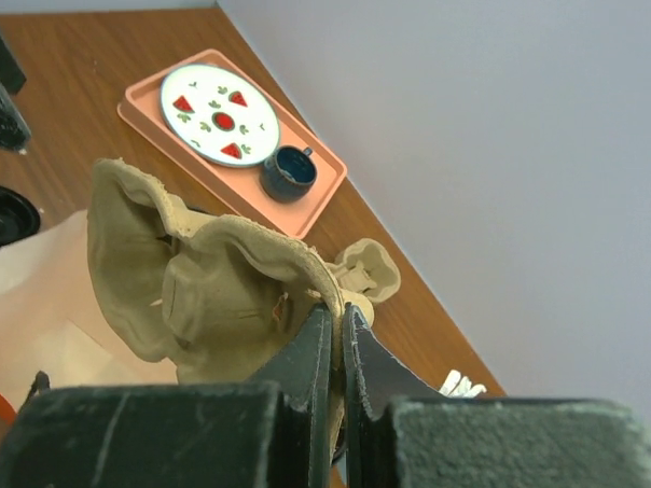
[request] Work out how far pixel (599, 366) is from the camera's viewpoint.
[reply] Approx. 69.3 centimeters
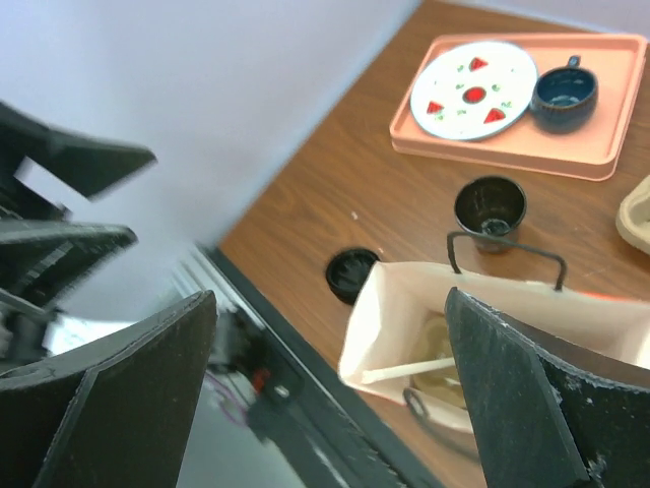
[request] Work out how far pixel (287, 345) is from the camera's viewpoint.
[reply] Approx. 67.7 centimeters
